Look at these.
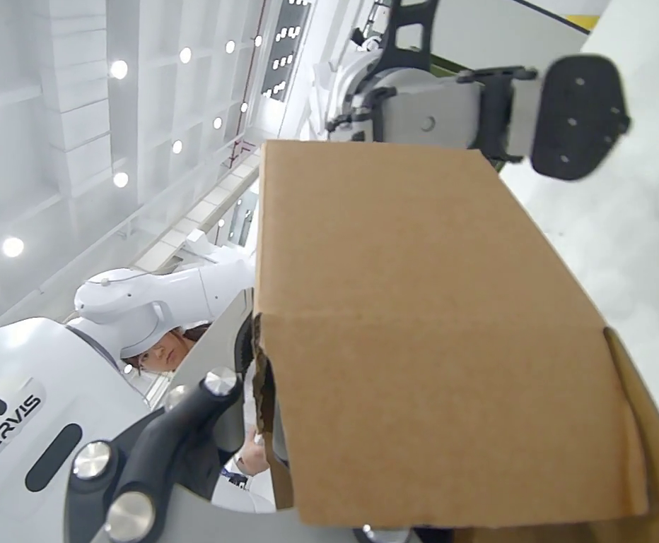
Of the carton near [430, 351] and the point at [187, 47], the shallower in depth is the carton near [430, 351].
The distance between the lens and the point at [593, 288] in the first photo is 0.3 m.
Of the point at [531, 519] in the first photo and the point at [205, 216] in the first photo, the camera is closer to the point at [531, 519] in the first photo.
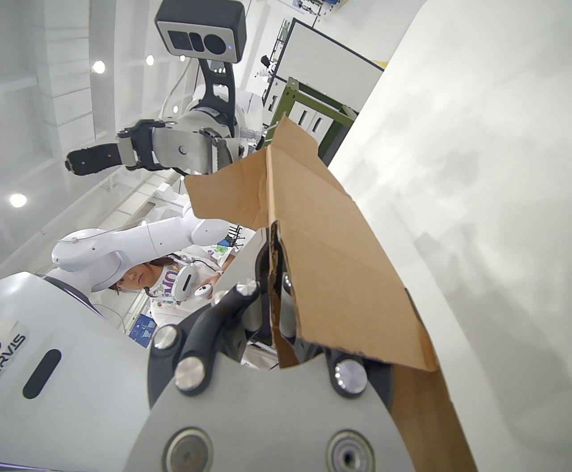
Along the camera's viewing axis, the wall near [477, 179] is 0.2 m out.
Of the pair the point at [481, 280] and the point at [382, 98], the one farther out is the point at [382, 98].
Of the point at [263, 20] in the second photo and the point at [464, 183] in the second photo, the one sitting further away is the point at [263, 20] in the second photo.
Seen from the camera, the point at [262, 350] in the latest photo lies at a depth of 1.0 m.
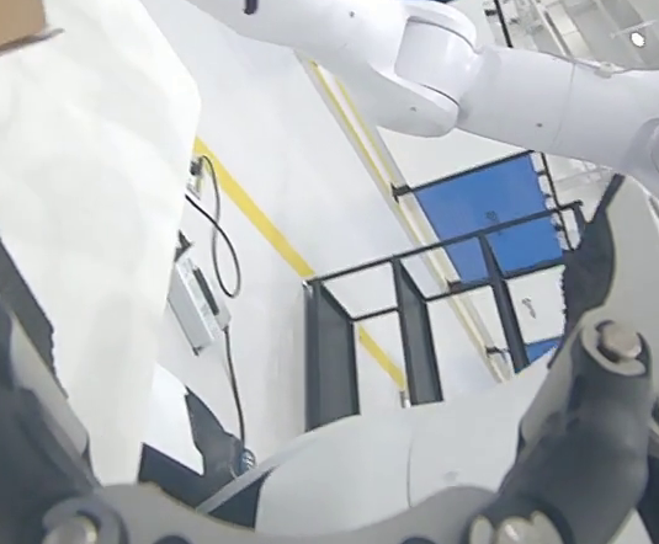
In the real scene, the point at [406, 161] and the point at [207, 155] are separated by 2.2 m, point to point.
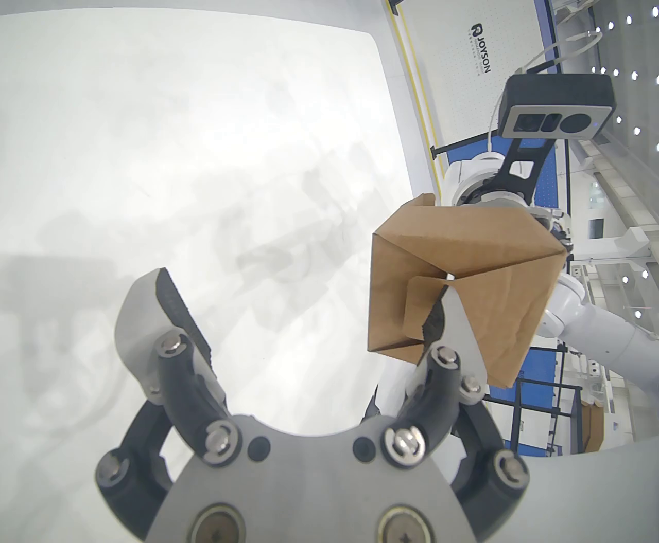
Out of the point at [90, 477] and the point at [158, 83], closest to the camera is the point at [90, 477].
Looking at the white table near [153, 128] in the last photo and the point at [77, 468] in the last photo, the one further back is the white table near [153, 128] in the last photo.
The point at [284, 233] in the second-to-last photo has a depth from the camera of 2.3 m.
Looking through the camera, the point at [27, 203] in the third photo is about 0.4 m away.
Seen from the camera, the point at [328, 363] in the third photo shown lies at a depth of 2.3 m.
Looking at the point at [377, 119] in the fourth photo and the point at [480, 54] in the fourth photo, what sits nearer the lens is the point at [377, 119] in the fourth photo.
